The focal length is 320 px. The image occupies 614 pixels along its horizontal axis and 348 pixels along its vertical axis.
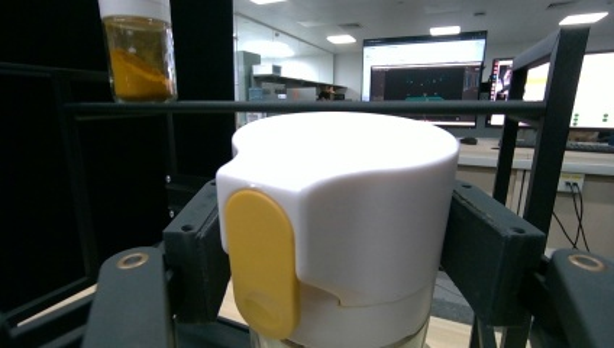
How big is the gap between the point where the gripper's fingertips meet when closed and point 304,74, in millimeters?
5455

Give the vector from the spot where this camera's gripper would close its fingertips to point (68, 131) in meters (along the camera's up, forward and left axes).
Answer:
(0.048, 0.169, 0.223)

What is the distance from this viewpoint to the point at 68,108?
0.273m

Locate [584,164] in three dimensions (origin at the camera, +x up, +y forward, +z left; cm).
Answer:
(4.1, 118.2, -105.5)

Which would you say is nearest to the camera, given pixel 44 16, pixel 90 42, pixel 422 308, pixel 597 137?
pixel 422 308

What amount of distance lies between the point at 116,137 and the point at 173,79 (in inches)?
42.18

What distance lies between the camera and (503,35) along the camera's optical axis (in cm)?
453.5

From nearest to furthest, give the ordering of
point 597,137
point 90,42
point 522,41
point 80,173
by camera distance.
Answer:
point 80,173, point 90,42, point 597,137, point 522,41

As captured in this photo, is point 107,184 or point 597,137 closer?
point 107,184

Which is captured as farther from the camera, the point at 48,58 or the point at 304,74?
the point at 304,74

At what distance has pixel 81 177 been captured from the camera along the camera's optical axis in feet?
0.968

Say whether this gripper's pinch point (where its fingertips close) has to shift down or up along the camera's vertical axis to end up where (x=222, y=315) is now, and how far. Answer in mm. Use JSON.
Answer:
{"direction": "down", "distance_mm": 177}

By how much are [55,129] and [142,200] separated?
406 millimetres

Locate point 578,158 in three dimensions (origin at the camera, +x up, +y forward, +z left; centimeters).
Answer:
(6.5, 122.7, -107.2)

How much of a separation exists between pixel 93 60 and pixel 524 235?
1.439 metres

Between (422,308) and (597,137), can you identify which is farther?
(597,137)

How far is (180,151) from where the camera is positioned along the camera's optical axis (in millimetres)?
1347

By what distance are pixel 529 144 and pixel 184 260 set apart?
1785mm

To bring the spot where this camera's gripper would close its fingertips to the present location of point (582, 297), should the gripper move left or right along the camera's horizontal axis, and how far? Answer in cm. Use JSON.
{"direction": "right", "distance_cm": 4.0}

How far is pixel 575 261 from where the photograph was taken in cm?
6.5

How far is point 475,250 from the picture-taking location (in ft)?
0.248

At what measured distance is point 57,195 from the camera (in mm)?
1018

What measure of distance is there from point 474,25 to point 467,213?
17.868 feet

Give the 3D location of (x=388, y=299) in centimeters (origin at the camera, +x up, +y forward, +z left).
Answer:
(-2.5, 6.3, -1.7)

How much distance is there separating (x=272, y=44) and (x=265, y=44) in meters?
0.128

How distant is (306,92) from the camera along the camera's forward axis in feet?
14.715

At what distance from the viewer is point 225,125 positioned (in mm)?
1383
